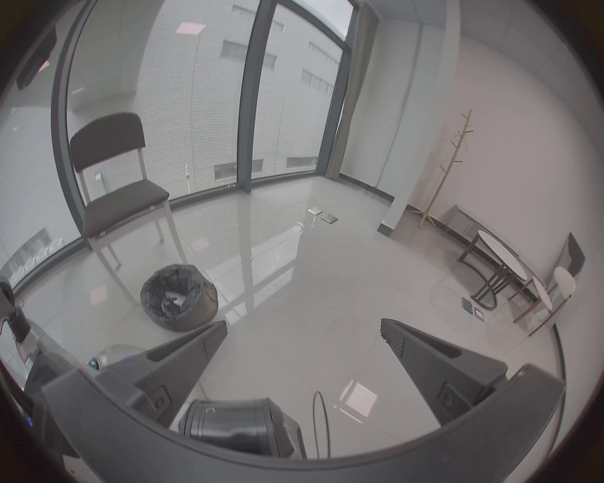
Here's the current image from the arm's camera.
How far does the spot at (206, 233) sit from the spot at (351, 160) (m)? Format: JSON
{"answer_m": 2.45}
which is nearer, the spot at (206, 233) or the spot at (361, 154)
Format: JSON
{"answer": "spot at (206, 233)"}
What's the depth of the spot at (351, 160) in this frame (m)? Format: JSON
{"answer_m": 2.48}
Quick one: the spot at (443, 247) or the spot at (245, 272), which is farther out from the camera? Format: JSON
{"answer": "spot at (443, 247)"}
how far away is the spot at (262, 274) from the camera in this shot
Give it in m. Format: JSON
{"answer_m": 0.87}
At what distance from the camera does the spot at (444, 177) appear (m)? Format: JSON
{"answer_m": 1.56}
